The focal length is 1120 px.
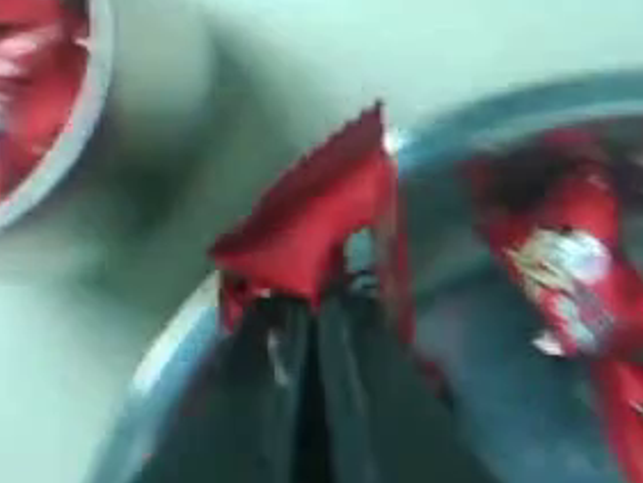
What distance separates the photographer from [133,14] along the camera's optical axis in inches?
7.13

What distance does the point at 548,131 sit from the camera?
0.625ft

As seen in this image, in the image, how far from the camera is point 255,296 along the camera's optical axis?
0.118 metres

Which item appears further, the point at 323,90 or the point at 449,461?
the point at 323,90

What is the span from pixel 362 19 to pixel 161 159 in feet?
0.184

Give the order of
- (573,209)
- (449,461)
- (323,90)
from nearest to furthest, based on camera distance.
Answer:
(449,461)
(573,209)
(323,90)

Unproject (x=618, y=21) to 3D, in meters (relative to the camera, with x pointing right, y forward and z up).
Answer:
(0.062, 0.232, 0.046)

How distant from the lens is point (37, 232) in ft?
0.599

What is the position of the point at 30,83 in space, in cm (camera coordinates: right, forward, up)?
(-4.9, 18.9, 2.7)

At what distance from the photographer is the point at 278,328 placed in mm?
108

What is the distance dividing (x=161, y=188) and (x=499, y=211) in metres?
0.070

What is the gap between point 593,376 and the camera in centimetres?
21.6

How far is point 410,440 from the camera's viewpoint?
0.090 metres

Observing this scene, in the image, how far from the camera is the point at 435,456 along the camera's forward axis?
88 mm

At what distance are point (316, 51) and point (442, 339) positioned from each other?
67 millimetres

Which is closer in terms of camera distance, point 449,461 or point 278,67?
point 449,461

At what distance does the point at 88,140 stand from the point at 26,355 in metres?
0.098

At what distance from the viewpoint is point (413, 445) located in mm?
89

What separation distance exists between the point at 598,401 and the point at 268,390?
0.134m

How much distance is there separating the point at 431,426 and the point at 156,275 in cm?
16.2

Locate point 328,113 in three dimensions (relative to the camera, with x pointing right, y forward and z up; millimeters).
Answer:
(1, 242, 28)

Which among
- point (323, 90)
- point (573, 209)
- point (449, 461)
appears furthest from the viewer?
point (323, 90)
